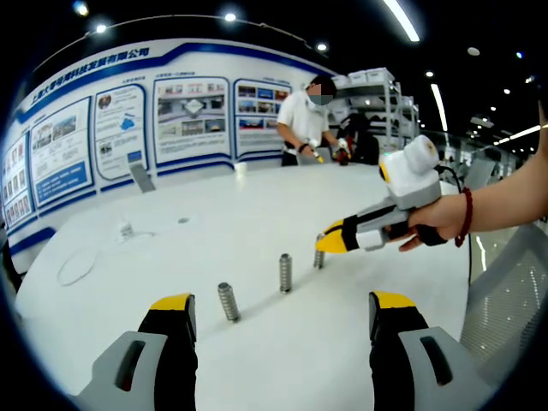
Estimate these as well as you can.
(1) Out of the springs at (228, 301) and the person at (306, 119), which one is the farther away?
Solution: The person, I'd say.
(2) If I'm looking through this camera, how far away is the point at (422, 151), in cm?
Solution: The camera is 13.4 centimeters from the point at (422, 151).
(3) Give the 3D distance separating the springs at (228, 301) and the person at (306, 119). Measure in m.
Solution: Just about 1.517 meters.
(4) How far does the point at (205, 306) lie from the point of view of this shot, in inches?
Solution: 7.8 inches from the camera.
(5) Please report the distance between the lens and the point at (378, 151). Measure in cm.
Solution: Depth: 205.2 centimeters.
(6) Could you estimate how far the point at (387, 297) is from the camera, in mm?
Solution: That's 85 millimeters.
